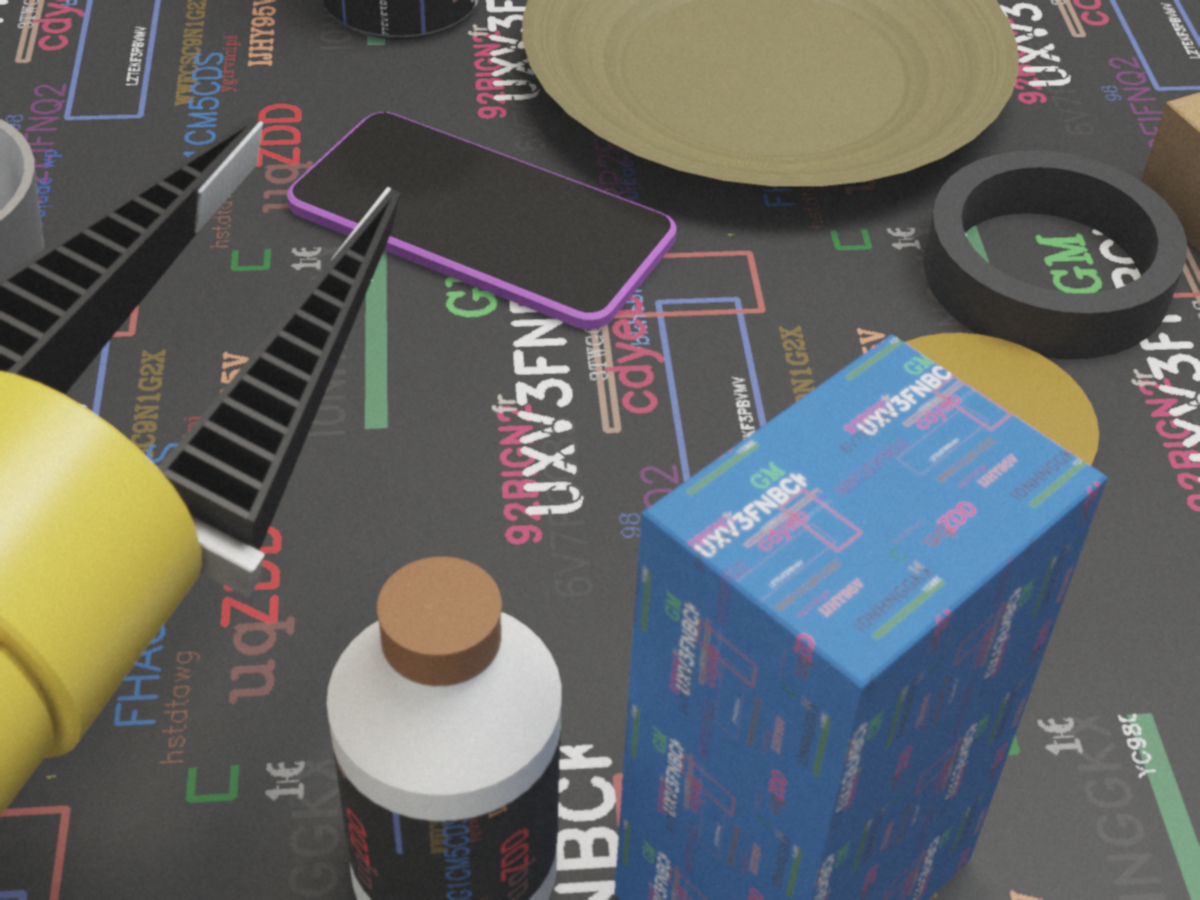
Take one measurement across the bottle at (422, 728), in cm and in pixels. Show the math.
Real size ≈ 5.8 cm
Edge pixels: (330, 728), (560, 728)
Size in the image = 560 − 330 = 230 px
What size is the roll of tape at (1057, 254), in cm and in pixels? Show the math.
Real size ≈ 9.6 cm
Edge pixels: (933, 211), (1173, 294)
Size in the image = √((1173 − 933)² + (294 − 211)²) = 254 px
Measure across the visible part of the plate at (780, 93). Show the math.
Real size ≈ 19.6 cm
Edge pixels: (547, 93), (1011, 93)
Size in the image = 1011 − 547 = 464 px
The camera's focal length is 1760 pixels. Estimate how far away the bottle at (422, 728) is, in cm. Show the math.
Depth = focal length × real size / size in the image = 1760 × 5.8 / 230 = 44.4 cm
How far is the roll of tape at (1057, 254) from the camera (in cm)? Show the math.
Depth = focal length × real size / size in the image = 1760 × 9.6 / 254 = 66.5 cm
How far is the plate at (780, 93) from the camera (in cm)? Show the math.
Depth = focal length × real size / size in the image = 1760 × 19.6 / 464 = 74.3 cm
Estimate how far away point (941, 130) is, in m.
0.737
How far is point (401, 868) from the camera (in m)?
0.462
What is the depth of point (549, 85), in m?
0.737
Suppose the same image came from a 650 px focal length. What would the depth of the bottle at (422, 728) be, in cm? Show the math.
Depth = focal length × real size / size in the image = 650 × 5.8 / 230 = 16.4 cm
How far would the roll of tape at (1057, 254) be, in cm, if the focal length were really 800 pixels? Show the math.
Depth = focal length × real size / size in the image = 800 × 9.6 / 254 = 30.2 cm
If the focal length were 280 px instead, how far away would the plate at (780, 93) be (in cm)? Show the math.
Depth = focal length × real size / size in the image = 280 × 19.6 / 464 = 11.8 cm
